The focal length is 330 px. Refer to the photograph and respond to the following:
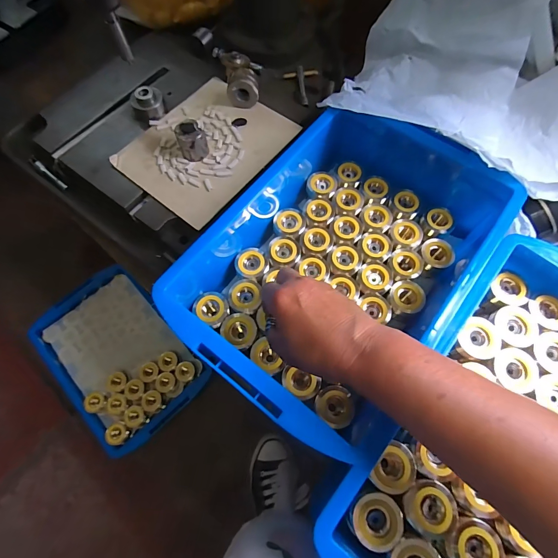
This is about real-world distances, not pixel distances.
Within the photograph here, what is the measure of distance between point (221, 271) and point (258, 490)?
506 mm

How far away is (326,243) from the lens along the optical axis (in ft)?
1.322

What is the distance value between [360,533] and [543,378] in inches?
8.65

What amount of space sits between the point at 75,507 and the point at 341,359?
777 mm

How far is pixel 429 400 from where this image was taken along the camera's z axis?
205 mm

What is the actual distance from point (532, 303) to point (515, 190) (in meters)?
0.120

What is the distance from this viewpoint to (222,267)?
0.398 meters

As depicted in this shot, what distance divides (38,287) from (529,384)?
3.366ft

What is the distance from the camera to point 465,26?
408mm

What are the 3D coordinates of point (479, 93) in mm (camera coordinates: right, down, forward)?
(249, -230, 405)

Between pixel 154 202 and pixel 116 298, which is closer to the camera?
pixel 154 202

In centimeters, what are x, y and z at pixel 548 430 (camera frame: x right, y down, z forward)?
(15.6, 8.8, 18.9)

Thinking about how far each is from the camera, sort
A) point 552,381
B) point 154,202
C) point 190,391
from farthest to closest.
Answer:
point 190,391 > point 154,202 > point 552,381

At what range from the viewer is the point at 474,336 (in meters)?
0.326

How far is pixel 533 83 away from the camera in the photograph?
1.336ft

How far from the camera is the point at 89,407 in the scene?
629 millimetres

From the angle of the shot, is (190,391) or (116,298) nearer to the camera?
(190,391)

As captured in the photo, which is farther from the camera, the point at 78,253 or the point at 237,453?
the point at 78,253

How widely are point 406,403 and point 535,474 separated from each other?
0.070 m

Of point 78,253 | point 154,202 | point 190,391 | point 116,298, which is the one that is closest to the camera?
point 154,202

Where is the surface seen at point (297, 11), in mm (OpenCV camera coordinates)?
(26, -378, 461)

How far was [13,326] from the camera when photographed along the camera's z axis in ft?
2.650

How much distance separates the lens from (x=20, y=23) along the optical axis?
0.547m
